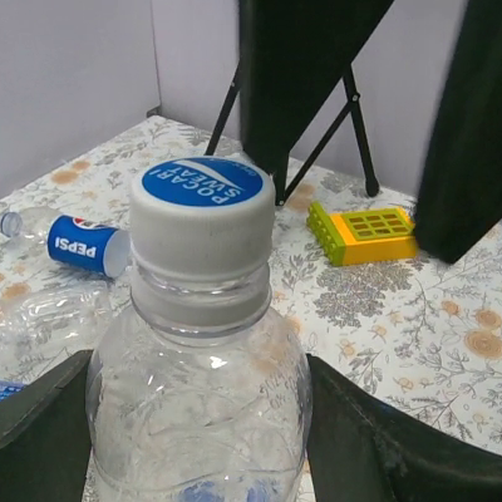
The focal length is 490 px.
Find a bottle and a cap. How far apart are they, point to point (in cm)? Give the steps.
Bottle: at (198, 395), depth ~ 11.0 cm
Cap: at (202, 210), depth ~ 8.9 cm
Difference in the image plane ~ 3.7 cm
Depth difference = 11.0 - 8.9 = 2.1 cm
Straight-line distance = sqrt(difference in the image plane**2 + depth difference**2) = sqrt(3.7**2 + 2.1**2) = 4.3 cm
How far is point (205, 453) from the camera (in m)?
0.114
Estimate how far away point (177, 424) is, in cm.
11.1
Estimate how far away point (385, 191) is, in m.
0.716
